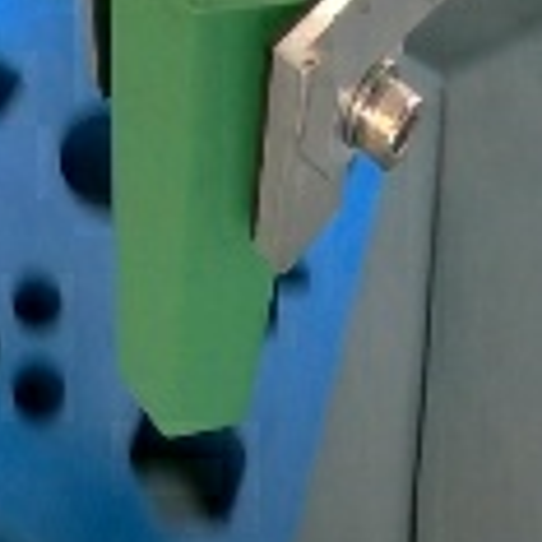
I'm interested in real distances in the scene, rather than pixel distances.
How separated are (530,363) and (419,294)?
2.61 inches

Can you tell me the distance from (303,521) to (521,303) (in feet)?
0.417

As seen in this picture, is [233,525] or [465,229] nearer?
[233,525]

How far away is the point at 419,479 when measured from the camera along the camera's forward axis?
33.4 cm

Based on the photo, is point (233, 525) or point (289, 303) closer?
point (233, 525)

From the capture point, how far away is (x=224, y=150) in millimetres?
126

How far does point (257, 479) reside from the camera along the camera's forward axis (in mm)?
255

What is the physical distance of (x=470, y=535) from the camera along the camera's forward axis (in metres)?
0.308

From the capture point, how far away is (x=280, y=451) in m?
0.263

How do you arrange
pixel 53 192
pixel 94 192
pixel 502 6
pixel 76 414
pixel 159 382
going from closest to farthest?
1. pixel 159 382
2. pixel 76 414
3. pixel 53 192
4. pixel 94 192
5. pixel 502 6

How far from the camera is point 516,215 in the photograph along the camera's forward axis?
37.4 centimetres

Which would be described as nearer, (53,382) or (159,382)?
(159,382)

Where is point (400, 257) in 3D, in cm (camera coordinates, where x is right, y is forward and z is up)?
(6.6, 38.7, 0.5)

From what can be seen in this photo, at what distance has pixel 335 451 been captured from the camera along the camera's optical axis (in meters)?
0.328

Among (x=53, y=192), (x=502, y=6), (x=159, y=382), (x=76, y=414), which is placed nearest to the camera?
(x=159, y=382)

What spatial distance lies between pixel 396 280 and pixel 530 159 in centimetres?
8.2

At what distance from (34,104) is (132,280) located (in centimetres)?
15.4

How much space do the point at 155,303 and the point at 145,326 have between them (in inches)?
0.41

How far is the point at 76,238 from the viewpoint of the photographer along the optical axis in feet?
0.883

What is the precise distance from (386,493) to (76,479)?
15.1cm

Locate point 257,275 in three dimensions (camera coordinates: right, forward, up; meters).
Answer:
(-0.003, 0.153, -0.001)

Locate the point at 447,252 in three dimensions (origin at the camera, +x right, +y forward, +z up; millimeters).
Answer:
(89, 388, 7)

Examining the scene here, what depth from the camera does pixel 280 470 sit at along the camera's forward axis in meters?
0.261
